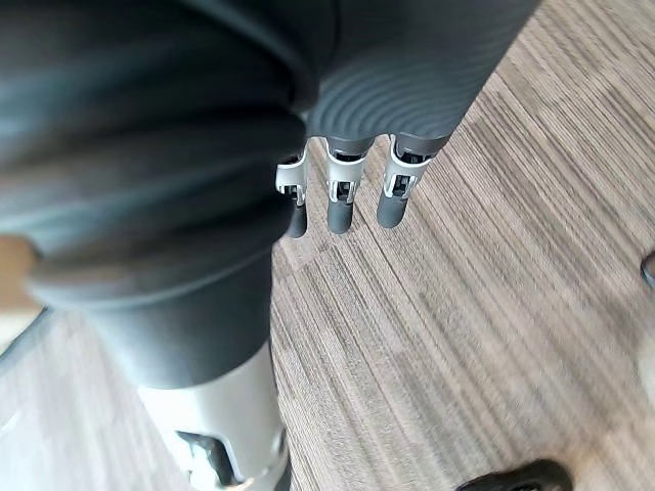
**Question:** Does the camera see the spot at pixel [417, 98] from a shorter distance than the spot at pixel [292, 252]? Answer in JSON.
**Answer:** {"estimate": true}

**Question:** Can you see whether the spot at pixel [36, 352] or the spot at pixel [625, 375] is farther from the camera? Answer in JSON.
**Answer:** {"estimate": "spot at pixel [36, 352]"}

**Question:** How far does the spot at pixel [417, 98] sit from the spot at pixel [581, 107], in centimeters? Answer in JSON.
**Answer:** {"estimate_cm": 57.9}

**Question:** Where along the depth axis is the spot at pixel [150, 404], counting from the camera, in centimeters? Answer in JSON.
**Answer:** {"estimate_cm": 6.7}

